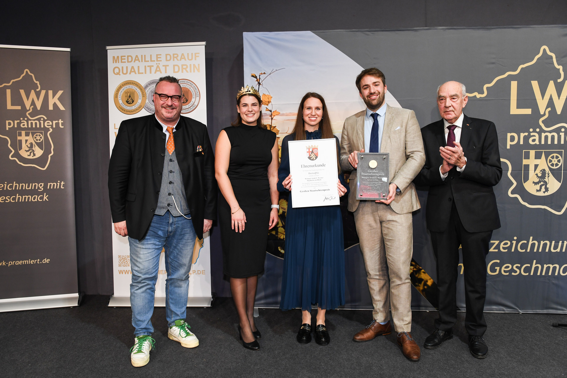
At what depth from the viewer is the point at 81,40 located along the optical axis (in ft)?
11.1

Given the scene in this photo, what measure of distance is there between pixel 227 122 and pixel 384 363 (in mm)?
2578

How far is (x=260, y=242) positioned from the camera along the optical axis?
7.96ft

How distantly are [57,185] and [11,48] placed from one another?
1.38 meters

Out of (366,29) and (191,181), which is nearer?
(191,181)

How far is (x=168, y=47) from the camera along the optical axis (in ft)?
10.0

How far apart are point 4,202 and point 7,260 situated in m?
0.57

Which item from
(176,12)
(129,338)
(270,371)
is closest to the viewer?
(270,371)

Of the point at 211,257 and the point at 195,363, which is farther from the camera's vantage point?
the point at 211,257

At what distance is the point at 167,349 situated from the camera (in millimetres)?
2414

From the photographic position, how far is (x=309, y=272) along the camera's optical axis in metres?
2.41

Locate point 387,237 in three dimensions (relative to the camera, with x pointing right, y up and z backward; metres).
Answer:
(0.79, -0.37, -2.41)

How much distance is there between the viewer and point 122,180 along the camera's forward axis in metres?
2.25

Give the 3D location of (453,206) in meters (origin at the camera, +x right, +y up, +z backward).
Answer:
(1.30, -0.13, -2.41)

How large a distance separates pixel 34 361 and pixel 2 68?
271 centimetres

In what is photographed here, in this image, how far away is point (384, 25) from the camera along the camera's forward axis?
3166mm

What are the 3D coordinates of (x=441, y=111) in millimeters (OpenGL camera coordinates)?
(1221, 602, -2439)

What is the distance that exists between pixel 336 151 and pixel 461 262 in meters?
1.83

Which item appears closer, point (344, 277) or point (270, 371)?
point (270, 371)

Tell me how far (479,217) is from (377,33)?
1878 millimetres

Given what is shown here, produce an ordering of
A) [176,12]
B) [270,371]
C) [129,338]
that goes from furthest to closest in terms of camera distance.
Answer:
[176,12]
[129,338]
[270,371]

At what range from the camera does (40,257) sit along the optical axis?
317 centimetres

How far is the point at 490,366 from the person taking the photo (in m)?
2.19
